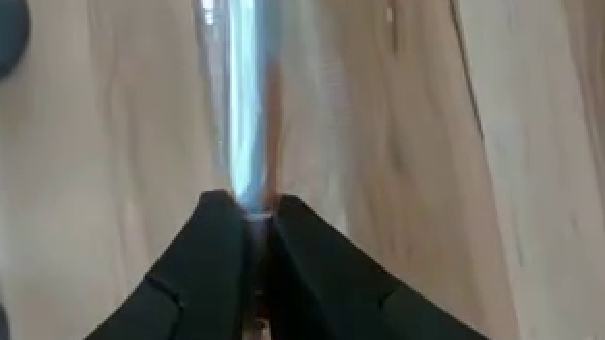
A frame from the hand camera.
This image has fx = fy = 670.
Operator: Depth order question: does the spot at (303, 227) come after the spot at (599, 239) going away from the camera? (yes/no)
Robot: No
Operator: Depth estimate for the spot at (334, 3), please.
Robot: 22.6 cm
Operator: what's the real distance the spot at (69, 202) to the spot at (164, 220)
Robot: 4.2 cm
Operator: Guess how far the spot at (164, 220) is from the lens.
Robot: 23.8 cm
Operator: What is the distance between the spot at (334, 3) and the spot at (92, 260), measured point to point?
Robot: 12.8 cm
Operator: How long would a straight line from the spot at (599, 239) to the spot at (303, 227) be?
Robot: 13.6 cm
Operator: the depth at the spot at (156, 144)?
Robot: 24.0 cm
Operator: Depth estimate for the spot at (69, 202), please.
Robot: 24.9 cm
